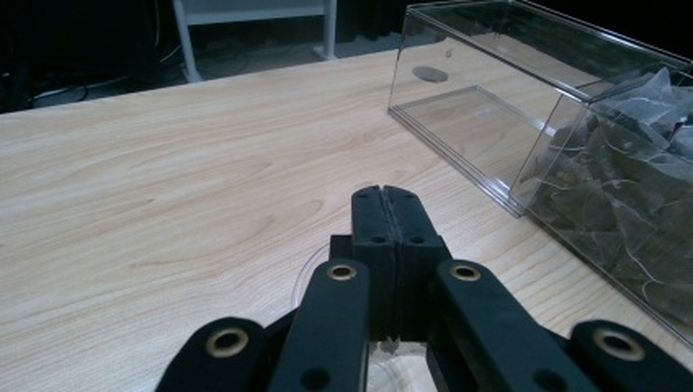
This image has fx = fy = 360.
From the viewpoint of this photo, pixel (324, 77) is eighteen inches away.
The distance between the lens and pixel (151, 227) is ten inches.
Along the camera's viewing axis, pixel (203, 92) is sixteen inches out.
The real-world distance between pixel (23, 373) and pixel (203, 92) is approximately twelve inches.
